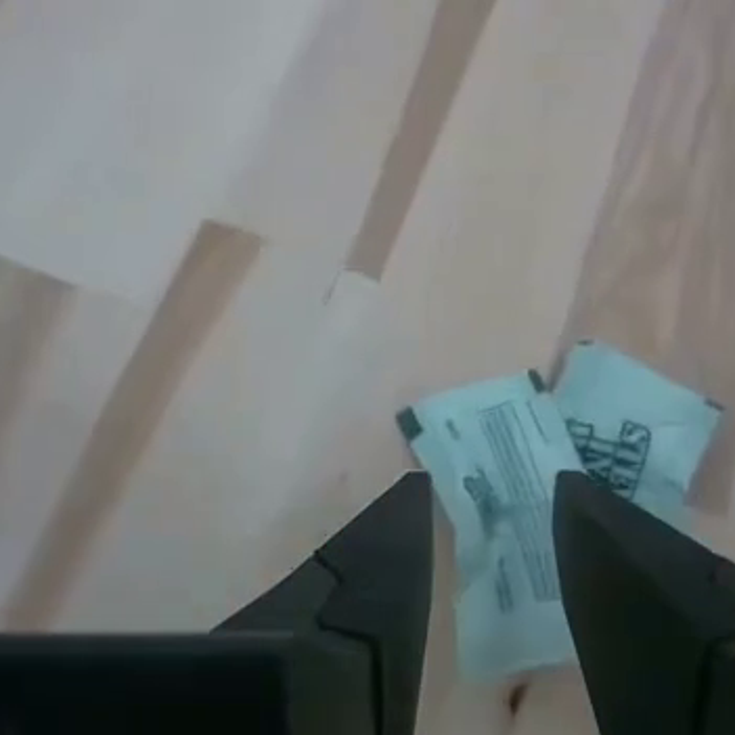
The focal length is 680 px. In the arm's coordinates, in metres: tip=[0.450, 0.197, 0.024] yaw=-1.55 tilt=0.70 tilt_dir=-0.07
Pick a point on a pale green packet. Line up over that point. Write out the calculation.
Pale green packet: pixel (484, 430)
Going straight down, the gripper lands at: (472, 517)
Error right in the picture ≈ 0.003 m
Error up in the picture ≈ 0.019 m
Picture right, in the arm's axes = (cos(yaw), sin(yaw)) = (cos(-1.55), sin(-1.55)) = (0.021, -1.000)
Picture up, in the arm's axes = (-sin(yaw), cos(yaw)) = (1.000, 0.021)
Move = error right × picture right + error up × picture up = 0.003 × (0.021, -1.000) + 0.019 × (1.000, 0.021) = (0.019, -0.003) m
Goal = tip + move = (0.450, 0.197) + (0.019, -0.003) = (0.469, 0.194) m
Length of the move = √(0.019² + (-0.003)²) = 0.019 m
Already lined up (within 0.02 m)? 0.019 < 0.02, so yes
